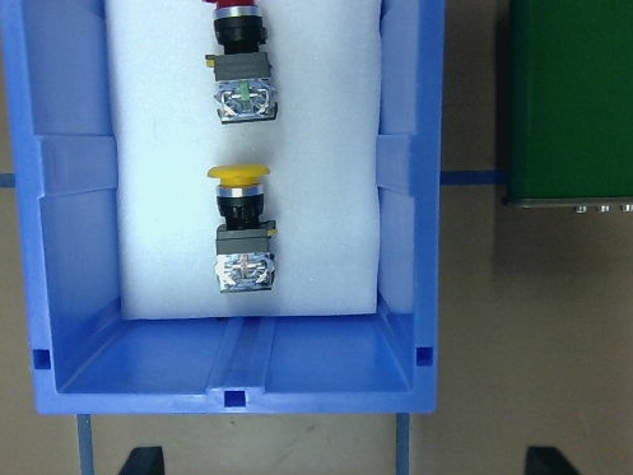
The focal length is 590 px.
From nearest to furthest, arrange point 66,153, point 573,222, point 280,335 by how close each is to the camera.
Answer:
point 66,153 → point 280,335 → point 573,222

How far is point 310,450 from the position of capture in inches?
17.49

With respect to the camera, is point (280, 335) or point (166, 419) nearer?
point (280, 335)

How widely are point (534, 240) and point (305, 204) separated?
0.170 metres

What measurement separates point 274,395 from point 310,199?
13.3 centimetres

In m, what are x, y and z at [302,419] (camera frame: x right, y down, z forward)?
(-0.011, 0.136, 0.440)

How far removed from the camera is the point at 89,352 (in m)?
0.349

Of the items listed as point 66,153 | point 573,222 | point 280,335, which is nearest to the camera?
point 66,153

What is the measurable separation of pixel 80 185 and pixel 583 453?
40.9 cm

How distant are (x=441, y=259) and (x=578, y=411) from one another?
16.1 cm

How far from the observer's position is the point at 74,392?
312 millimetres

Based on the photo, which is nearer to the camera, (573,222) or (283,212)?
(283,212)

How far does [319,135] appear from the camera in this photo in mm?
380

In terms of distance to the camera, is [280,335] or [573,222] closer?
[280,335]

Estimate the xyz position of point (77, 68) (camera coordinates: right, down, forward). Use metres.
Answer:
(-0.139, -0.098, 0.342)

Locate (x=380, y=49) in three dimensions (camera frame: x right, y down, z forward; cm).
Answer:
(4.0, -11.8, 37.2)

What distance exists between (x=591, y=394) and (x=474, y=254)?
5.62 inches

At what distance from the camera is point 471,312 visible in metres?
0.433

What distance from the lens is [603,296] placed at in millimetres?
436

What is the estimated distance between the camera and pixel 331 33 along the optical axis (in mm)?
370

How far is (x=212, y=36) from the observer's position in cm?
37.1

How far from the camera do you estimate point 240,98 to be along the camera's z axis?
0.351 m

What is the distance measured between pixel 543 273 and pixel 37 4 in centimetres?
36.3
